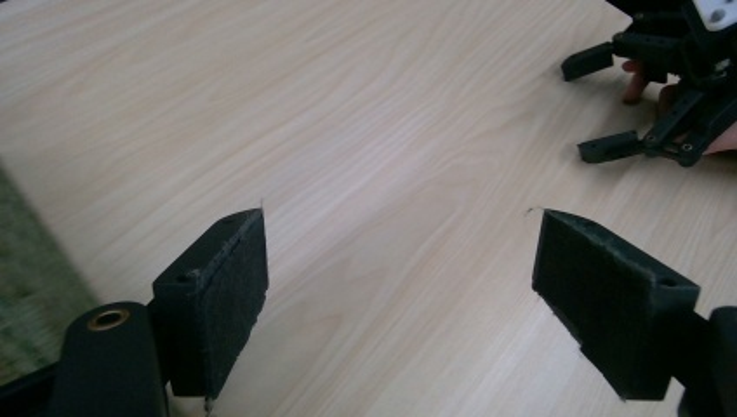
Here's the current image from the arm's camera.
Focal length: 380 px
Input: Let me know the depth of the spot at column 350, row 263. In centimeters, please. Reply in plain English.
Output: The spot at column 350, row 263 sits 24.7 centimeters from the camera.
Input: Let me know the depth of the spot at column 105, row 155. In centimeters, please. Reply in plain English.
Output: The spot at column 105, row 155 sits 25.4 centimeters from the camera.
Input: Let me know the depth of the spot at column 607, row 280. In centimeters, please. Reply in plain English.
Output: The spot at column 607, row 280 sits 7.5 centimeters from the camera.
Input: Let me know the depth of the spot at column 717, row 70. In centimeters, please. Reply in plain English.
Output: The spot at column 717, row 70 sits 26.2 centimeters from the camera.
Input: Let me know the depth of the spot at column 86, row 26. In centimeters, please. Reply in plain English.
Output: The spot at column 86, row 26 sits 30.0 centimeters from the camera.
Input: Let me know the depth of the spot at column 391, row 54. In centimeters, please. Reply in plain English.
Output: The spot at column 391, row 54 sits 33.5 centimeters from the camera.
